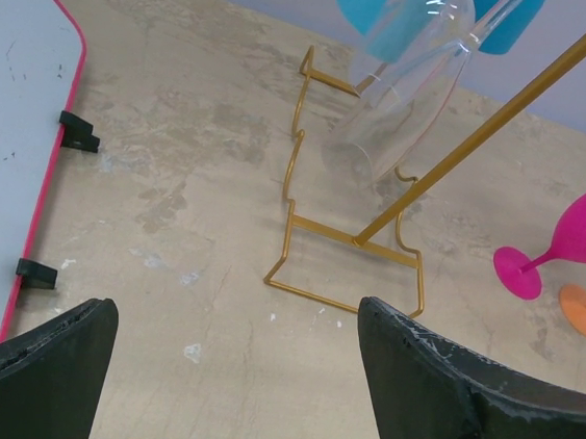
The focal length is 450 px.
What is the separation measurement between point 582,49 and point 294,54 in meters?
0.441

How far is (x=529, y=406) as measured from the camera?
6.3cm

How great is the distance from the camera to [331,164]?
566mm

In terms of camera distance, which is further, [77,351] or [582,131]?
[582,131]

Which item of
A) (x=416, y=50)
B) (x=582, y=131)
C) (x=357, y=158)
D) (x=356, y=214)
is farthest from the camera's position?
(x=582, y=131)

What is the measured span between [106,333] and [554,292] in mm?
621

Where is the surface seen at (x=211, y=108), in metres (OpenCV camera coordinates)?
(-0.099, -0.133, 0.535)

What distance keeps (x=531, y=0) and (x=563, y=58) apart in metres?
0.222

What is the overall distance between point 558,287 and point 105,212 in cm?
57.5

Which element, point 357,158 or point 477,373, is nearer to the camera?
point 477,373

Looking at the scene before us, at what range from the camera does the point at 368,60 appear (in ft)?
1.209

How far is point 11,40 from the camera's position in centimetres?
35.9

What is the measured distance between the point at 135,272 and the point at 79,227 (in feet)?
0.216

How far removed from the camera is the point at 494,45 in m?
0.486

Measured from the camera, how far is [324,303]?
1.496ft

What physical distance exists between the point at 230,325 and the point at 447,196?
14.50 inches

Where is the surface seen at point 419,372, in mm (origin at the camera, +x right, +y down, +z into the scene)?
(26, 32, 95)

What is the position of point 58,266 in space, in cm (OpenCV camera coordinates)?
(-20.1, 4.1, 36.6)

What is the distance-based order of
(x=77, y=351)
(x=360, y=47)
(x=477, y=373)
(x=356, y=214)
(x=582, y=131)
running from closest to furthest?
(x=477, y=373) → (x=77, y=351) → (x=360, y=47) → (x=356, y=214) → (x=582, y=131)

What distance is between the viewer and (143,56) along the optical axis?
1.750ft

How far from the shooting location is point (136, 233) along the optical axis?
411 mm

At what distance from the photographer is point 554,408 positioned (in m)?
0.061

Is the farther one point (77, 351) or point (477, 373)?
point (77, 351)
